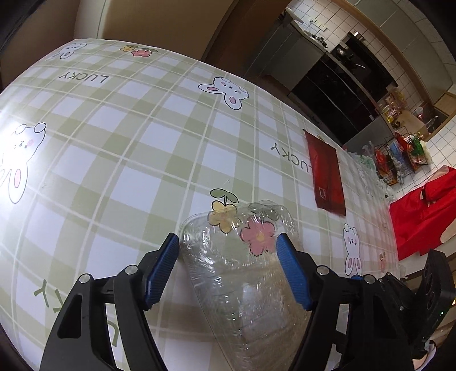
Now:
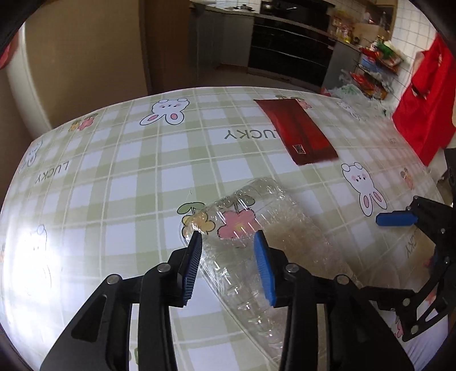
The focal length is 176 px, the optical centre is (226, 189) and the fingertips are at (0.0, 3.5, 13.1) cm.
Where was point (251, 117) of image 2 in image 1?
[295, 143]
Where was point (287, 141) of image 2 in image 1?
[317, 182]
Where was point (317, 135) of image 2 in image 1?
[338, 190]
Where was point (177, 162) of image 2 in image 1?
[224, 144]
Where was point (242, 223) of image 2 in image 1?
[263, 233]
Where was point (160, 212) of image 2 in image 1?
[192, 183]
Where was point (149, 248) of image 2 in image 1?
[167, 216]
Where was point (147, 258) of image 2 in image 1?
[160, 225]
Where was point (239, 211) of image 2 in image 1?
[264, 222]
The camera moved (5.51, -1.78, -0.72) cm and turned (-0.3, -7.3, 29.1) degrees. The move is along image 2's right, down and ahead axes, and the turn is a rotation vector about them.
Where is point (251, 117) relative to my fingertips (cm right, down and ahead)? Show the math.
Same point in image 1: (295, 143)
Lens distortion: small
Without the rotation = (295, 143) rotated by (0.3, 7.3, -29.1) degrees = (288, 105)
Shift in x = 288 - 251 = 37 px
Pixels from centre = 288 - 226 = 62 px
Depth = (focal length * move right - pixels from centre * move ahead) / shift = (176 * 5.51 - 62 * (-0.72)) / 37 = (969.76 - (-44.64)) / 37 = 1014.4 / 37 = 27.4 cm
Right of the camera ~ 4.1 cm
Down from the camera ~ -12.0 cm
Offset = (right, down, depth) - fingertips = (4.1, -12.0, 27.4) - (0.0, 3.5, 13.1) = (4.1, -15.5, 14.3) cm
Between the fingers? no
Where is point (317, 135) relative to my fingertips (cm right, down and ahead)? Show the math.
Same point in image 1: (338, 190)
Lens distortion: too large to triangulate
Depth by eye ~ 23.6 cm
Right of the camera ~ 14.0 cm
Down from the camera ~ -8.3 cm
Offset = (right, down, depth) - fingertips = (14.0, -8.3, 23.6) - (0.0, 3.5, 13.1) = (14.0, -11.8, 10.5) cm
Between the fingers? no
